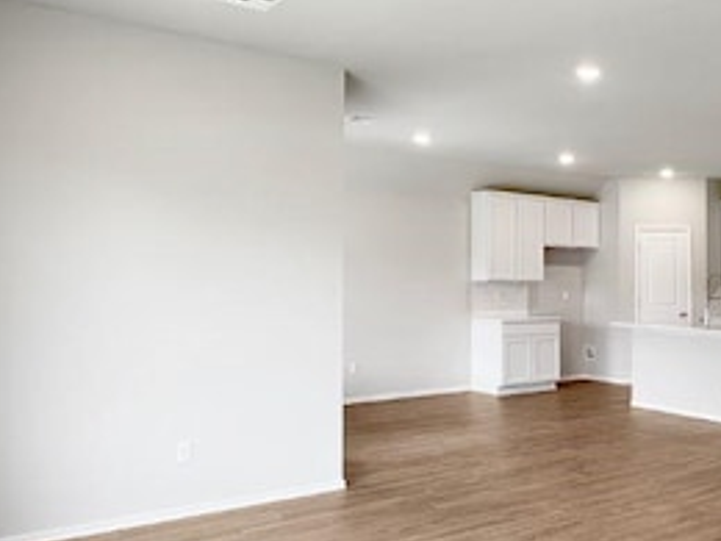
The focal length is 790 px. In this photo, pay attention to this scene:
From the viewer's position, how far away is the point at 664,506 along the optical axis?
172 inches

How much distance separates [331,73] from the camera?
16.6ft

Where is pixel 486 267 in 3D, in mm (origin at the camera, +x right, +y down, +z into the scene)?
(1468, -30, 8890)

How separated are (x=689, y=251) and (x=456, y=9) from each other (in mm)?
6821

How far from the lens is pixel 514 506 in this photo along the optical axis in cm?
456

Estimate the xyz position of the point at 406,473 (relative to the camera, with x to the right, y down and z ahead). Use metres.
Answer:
(0.35, 1.37, 5.46)

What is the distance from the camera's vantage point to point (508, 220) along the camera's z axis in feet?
29.3

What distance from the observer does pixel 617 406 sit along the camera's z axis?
25.5ft

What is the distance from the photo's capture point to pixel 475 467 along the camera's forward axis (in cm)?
553

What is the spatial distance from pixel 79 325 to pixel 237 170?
1.15 metres

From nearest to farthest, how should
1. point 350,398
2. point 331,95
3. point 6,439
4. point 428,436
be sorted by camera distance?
point 6,439 < point 331,95 < point 428,436 < point 350,398

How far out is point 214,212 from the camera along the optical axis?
4689 mm

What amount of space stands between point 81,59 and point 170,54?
17.2 inches

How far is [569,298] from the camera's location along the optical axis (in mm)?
9915

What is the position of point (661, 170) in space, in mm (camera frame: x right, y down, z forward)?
(3639, -1207, 8990)

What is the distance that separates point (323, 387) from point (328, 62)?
2.00 m

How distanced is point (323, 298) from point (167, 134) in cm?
129

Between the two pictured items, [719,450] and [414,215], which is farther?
[414,215]

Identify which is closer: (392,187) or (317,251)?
(317,251)

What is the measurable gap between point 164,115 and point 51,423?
1.67 m

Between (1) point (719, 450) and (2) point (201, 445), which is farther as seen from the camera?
(1) point (719, 450)

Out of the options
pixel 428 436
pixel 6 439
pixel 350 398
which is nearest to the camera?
pixel 6 439

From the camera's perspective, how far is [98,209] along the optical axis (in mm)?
4426
